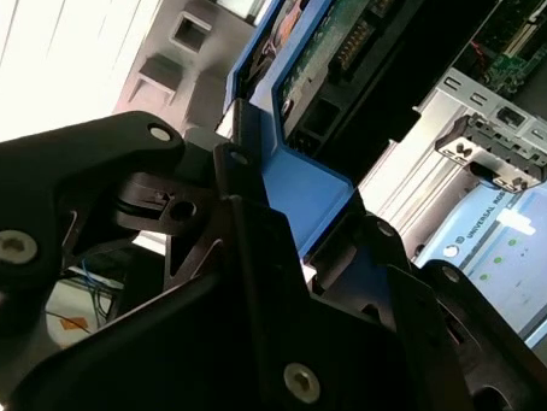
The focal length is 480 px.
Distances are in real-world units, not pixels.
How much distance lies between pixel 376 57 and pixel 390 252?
5.1 cm

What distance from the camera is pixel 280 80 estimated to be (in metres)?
0.162

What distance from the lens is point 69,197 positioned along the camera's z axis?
8.4cm

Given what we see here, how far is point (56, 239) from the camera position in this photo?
0.232 ft

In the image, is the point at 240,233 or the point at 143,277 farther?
the point at 143,277

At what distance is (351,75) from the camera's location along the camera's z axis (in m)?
0.129

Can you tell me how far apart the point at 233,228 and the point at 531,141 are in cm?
30.7

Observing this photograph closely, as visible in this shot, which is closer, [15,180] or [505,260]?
[15,180]

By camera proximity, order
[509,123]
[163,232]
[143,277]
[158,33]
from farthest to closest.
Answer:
1. [143,277]
2. [158,33]
3. [509,123]
4. [163,232]

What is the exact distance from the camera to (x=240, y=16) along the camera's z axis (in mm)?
439

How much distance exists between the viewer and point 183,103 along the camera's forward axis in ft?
1.562

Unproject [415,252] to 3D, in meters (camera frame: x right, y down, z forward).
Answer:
(0.169, 0.056, 0.582)

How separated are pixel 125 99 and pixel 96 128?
1.315 feet

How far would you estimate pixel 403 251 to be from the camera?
124 mm

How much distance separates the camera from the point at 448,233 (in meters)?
0.537

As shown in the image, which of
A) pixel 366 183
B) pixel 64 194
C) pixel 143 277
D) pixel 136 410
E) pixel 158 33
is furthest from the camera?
pixel 143 277

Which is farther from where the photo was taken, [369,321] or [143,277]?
[143,277]

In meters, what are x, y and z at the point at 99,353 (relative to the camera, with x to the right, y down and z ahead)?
(-0.023, 0.020, 0.063)

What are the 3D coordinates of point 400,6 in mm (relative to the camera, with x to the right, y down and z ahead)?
(32, -51, 121)

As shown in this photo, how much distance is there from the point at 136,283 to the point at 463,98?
1223mm

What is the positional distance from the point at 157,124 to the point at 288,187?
0.041 meters

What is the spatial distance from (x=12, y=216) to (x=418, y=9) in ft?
0.343

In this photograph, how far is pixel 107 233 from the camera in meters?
0.101
